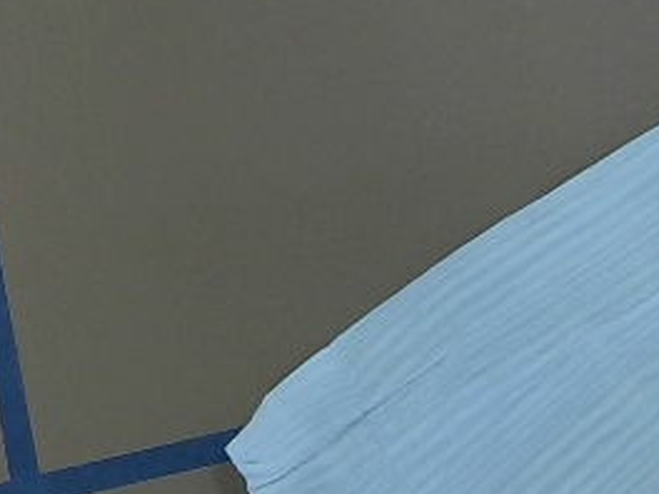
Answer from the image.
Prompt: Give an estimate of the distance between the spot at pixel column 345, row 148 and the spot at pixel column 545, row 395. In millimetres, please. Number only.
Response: 109

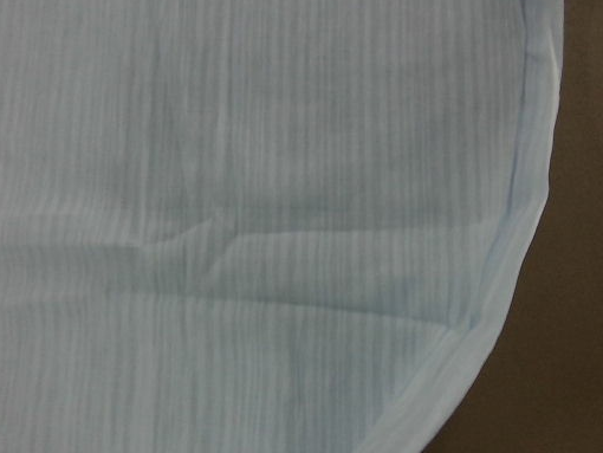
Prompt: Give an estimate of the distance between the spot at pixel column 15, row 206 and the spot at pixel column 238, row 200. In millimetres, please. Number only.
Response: 96

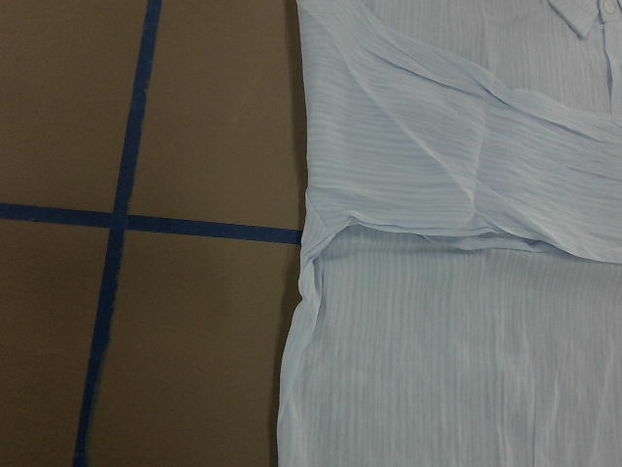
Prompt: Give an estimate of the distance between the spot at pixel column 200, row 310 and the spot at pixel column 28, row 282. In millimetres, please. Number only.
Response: 101

